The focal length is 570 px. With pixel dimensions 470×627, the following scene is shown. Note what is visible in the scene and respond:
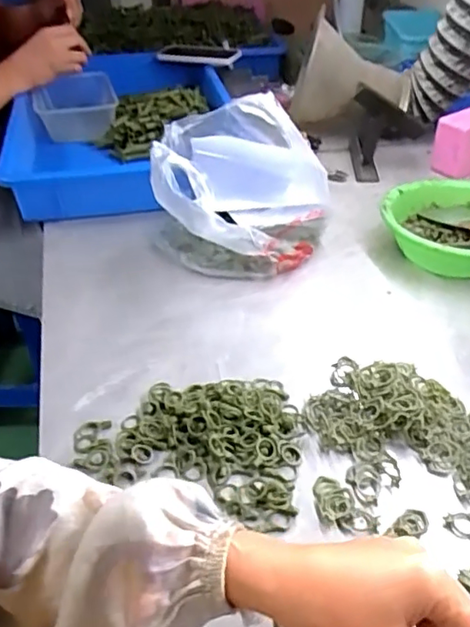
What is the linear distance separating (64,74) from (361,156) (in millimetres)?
576

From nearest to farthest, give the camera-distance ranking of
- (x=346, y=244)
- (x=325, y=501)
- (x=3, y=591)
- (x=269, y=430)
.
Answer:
(x=3, y=591), (x=325, y=501), (x=269, y=430), (x=346, y=244)

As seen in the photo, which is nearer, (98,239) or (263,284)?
(263,284)

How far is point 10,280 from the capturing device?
105.9 cm

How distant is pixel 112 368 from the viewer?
602mm

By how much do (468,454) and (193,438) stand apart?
0.247 meters

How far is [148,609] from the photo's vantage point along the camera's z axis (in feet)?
0.931

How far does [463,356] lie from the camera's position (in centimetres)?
60.3

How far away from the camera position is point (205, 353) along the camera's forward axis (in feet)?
2.040

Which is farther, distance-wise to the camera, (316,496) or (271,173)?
(271,173)

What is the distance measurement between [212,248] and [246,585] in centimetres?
49.6

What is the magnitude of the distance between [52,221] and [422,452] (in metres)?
0.632

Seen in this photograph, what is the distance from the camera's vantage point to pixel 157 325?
659 mm

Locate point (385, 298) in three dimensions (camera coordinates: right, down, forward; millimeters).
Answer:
(185, -18, 685)

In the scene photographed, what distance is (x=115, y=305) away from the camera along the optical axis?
2.291 feet

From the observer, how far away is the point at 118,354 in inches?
24.44

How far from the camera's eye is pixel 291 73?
51.36 inches

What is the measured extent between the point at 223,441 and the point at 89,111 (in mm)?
775

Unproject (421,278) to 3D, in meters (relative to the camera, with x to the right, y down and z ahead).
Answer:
(0.240, -0.044, 0.720)

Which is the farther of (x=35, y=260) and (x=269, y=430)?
(x=35, y=260)

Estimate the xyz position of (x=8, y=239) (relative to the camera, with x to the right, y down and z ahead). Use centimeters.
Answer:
(-40.9, -13.2, 106.3)

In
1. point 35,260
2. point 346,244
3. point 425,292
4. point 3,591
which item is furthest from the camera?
point 35,260

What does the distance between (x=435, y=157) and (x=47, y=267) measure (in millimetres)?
641
